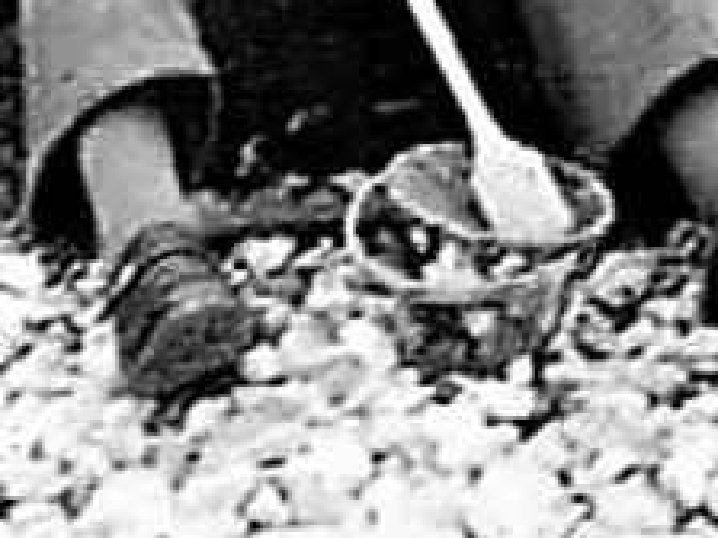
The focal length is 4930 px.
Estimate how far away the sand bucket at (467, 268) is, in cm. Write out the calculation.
Opposite edges: (342, 228), (615, 228)
Physical size ≈ 21.9 cm
Size in the image = 615 - 342 = 273 px
Distance = focal length * physical size / size in the image = 4930 * 21.9 / 273 = 395.5 cm
